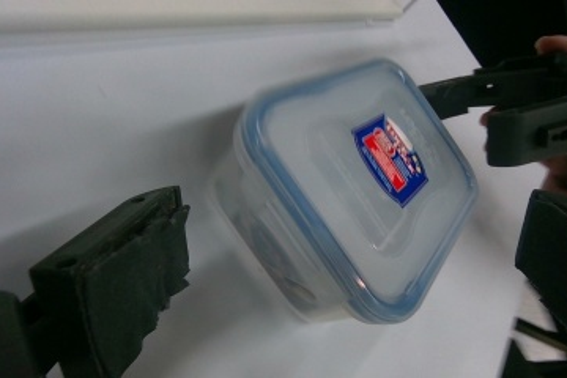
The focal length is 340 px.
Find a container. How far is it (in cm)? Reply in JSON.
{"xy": [345, 188], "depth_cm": 12.2}
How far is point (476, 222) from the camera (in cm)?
26.8
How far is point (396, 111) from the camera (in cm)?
16.5
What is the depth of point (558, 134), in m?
0.139
